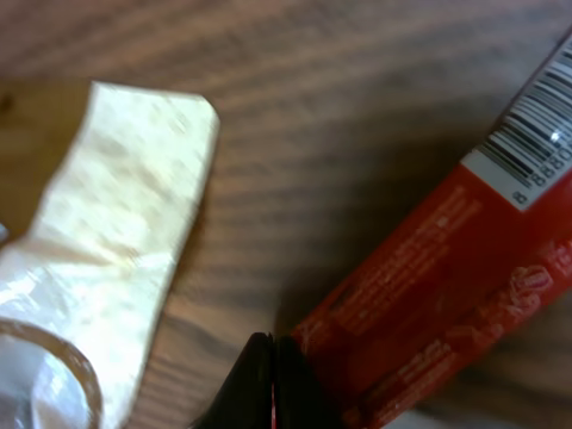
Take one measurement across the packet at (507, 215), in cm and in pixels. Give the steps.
Actual size ≈ 2.0 cm
Edges: (457, 169), (543, 248)
Apparent size = sqrt((543 - 457)^2 + (248 - 169)^2) = 117 px
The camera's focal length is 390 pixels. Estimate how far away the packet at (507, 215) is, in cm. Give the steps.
Distance = focal length * actual size / apparent size = 390 * 2.0 / 117 = 6.7 cm
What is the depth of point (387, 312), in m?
0.08
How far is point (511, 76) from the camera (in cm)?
7.7
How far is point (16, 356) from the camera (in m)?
0.12
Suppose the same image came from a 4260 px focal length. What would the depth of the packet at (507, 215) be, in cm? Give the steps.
Distance = focal length * actual size / apparent size = 4260 * 2.0 / 117 = 72.8 cm
